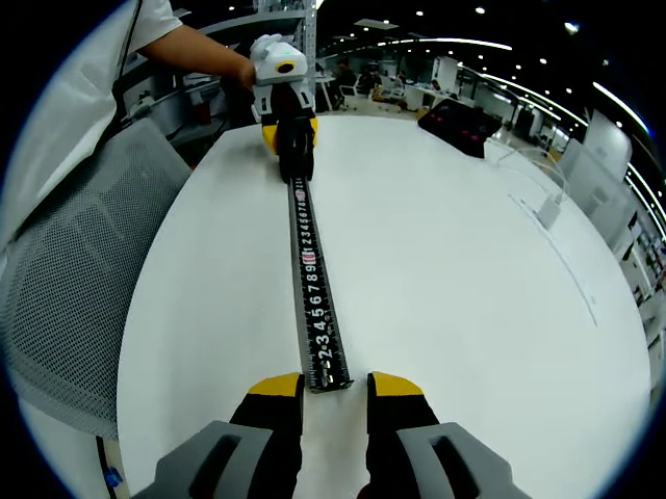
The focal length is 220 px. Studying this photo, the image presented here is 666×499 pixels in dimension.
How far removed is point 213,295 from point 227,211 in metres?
0.12

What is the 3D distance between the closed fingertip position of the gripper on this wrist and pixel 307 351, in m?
0.03

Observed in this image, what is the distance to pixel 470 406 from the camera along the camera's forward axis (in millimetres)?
113

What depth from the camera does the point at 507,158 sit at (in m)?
0.47

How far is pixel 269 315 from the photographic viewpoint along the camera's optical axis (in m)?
0.15

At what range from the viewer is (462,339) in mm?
147

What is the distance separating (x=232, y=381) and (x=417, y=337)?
0.14 meters

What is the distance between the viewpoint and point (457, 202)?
0.26m

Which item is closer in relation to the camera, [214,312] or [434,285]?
[214,312]

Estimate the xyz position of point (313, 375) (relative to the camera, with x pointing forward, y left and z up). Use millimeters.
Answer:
(117, 13, -65)

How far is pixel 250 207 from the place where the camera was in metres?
0.23

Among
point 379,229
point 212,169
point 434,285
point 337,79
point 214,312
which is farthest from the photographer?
point 337,79

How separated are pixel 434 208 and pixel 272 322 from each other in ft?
0.73

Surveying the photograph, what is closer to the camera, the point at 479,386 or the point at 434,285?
the point at 479,386

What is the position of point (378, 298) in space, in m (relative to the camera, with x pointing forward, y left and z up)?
(0.168, -0.033, -0.026)

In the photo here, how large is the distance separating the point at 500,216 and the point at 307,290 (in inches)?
11.63

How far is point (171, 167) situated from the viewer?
28.2 centimetres

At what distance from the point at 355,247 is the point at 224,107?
4.144 feet

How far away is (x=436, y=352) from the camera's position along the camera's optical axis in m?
0.14

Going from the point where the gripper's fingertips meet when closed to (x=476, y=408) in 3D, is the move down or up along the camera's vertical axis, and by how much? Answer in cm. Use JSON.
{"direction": "down", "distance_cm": 4.3}

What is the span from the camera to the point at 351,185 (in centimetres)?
26.7

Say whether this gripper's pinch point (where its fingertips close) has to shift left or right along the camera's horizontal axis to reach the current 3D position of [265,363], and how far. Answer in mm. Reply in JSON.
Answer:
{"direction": "left", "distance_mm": 51}

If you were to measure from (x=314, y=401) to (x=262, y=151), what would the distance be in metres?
0.39

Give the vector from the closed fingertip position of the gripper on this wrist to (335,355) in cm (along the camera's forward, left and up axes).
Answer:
(0.0, 0.4, 0.7)

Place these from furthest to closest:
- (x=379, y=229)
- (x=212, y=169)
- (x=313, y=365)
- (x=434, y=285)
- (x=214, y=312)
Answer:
(x=212, y=169) → (x=379, y=229) → (x=434, y=285) → (x=214, y=312) → (x=313, y=365)

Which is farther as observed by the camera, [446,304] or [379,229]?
[379,229]

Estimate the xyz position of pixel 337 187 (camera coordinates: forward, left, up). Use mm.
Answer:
(262, -2, 96)
